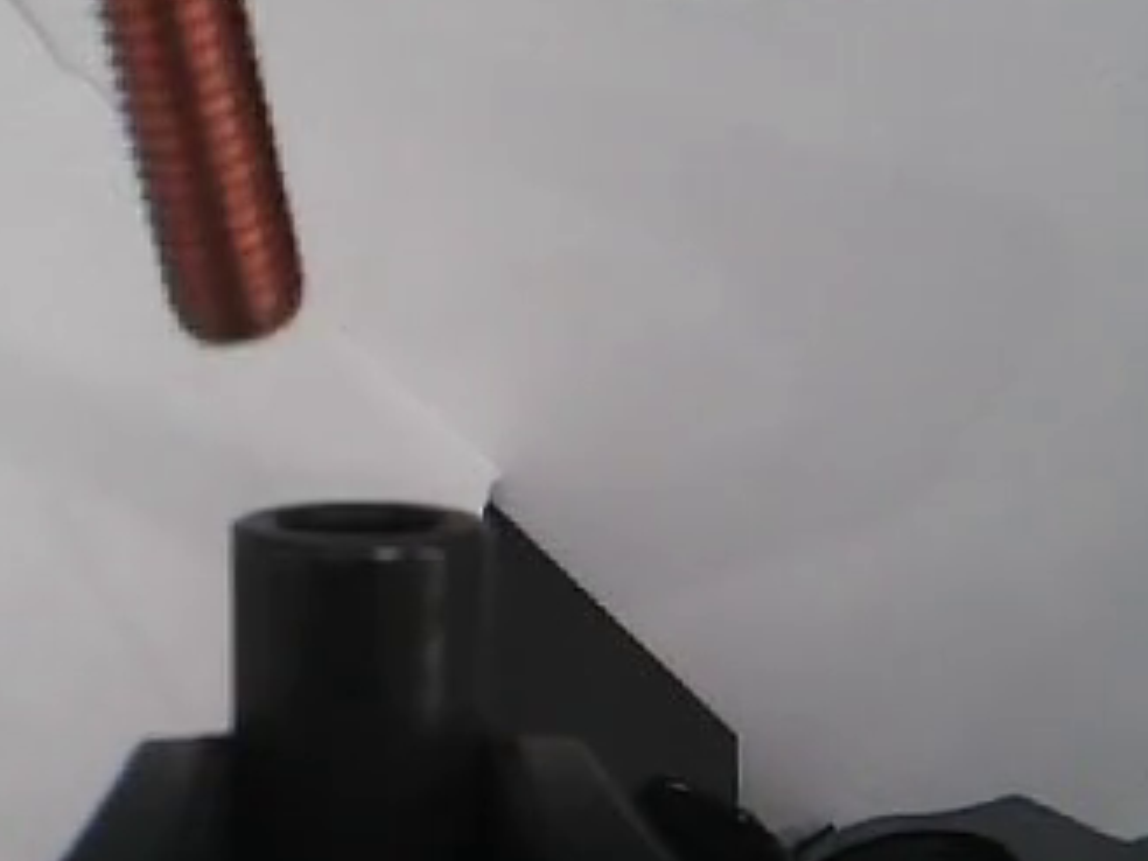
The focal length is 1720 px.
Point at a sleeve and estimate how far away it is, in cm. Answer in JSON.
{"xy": [351, 799], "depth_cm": 10.8}
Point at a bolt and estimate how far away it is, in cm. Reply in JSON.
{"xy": [197, 131], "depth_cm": 10.6}
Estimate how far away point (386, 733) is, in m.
0.108
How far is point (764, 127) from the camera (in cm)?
63.6
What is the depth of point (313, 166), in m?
0.699
